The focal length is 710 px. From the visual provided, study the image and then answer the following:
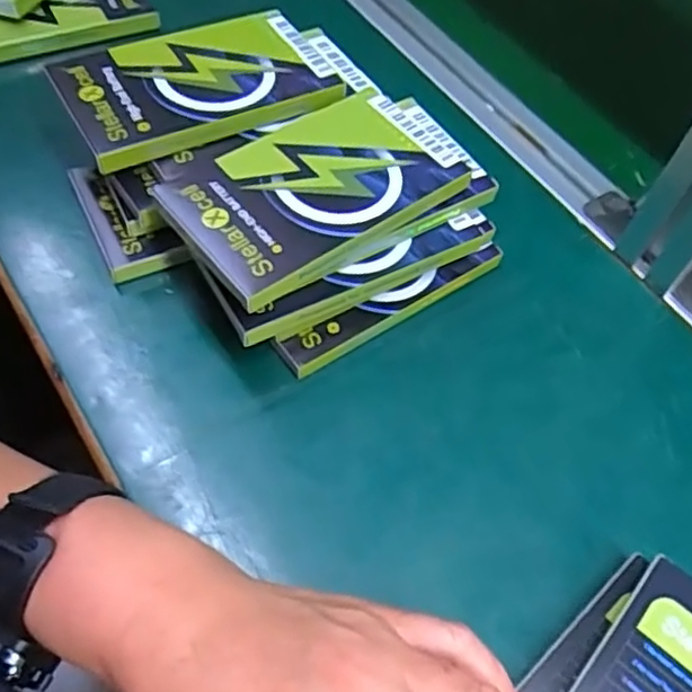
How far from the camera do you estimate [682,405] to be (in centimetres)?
35.7

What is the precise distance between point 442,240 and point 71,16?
0.294 m

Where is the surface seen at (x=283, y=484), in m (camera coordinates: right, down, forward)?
(-0.028, 0.062, 0.321)

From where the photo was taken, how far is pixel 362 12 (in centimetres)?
51.9

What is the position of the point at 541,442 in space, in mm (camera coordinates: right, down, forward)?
(94, 46, 343)

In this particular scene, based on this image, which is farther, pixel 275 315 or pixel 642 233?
pixel 642 233

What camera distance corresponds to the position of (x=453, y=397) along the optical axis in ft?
1.150

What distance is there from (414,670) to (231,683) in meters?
0.058

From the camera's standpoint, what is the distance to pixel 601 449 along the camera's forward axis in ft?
1.118

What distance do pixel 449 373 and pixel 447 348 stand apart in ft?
0.048

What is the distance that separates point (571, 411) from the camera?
1.153 ft

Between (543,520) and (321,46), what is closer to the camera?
(543,520)

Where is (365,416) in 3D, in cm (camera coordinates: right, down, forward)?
(0.9, 3.3, 34.0)

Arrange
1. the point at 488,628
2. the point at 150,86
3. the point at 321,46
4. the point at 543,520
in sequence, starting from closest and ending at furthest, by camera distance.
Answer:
the point at 488,628 → the point at 543,520 → the point at 150,86 → the point at 321,46

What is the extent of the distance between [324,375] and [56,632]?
160mm

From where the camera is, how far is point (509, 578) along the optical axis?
0.305 metres

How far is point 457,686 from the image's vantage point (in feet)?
0.752

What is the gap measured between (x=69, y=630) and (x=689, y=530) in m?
0.260

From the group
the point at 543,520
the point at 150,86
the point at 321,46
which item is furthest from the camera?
the point at 321,46

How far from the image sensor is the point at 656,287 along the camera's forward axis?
39.8 centimetres

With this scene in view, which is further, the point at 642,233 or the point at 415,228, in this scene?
the point at 642,233

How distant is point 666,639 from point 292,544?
0.499 ft

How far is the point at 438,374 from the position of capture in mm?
357
